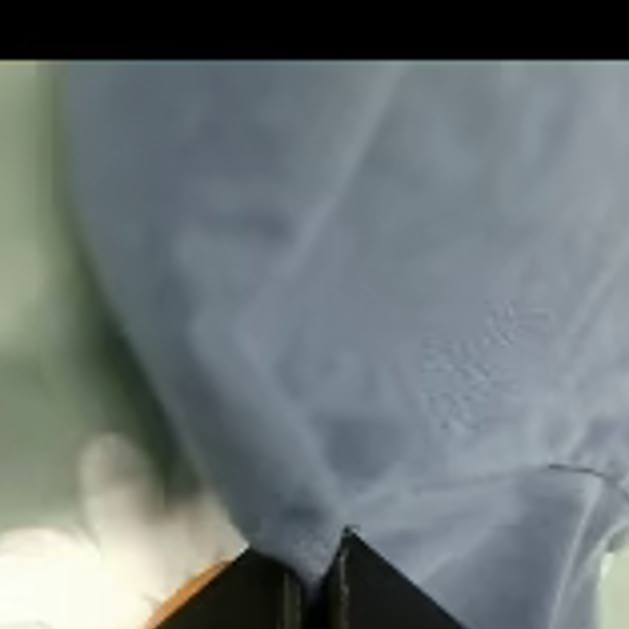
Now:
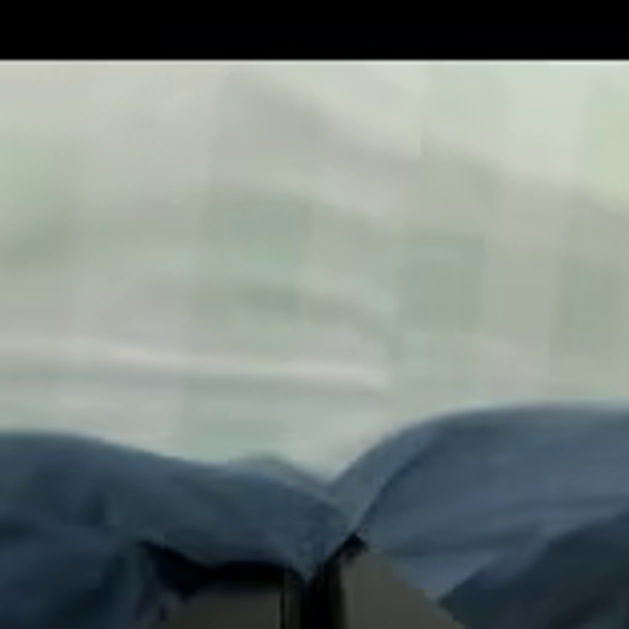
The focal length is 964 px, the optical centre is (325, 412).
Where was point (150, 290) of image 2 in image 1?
out of view
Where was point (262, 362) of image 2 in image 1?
out of view
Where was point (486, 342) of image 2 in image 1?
out of view
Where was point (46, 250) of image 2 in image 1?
out of view
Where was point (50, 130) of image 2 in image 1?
out of view
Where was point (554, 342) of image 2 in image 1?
out of view
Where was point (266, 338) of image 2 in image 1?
out of view
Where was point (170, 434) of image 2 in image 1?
out of view
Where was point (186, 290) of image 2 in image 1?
out of view
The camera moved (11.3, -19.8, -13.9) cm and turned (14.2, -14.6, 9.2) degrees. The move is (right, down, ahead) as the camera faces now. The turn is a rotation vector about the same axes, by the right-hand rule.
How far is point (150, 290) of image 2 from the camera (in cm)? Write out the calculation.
In image 1: out of view, so can't triangulate
Depth by eye ≈ 28.0 cm
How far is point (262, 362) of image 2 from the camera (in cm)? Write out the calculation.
In image 1: out of view, so can't triangulate
Depth by eye ≈ 30.4 cm
